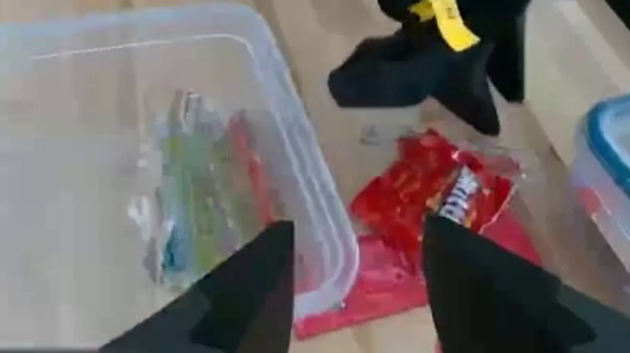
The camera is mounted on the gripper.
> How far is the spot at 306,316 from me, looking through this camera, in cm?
About 26.3 centimetres.
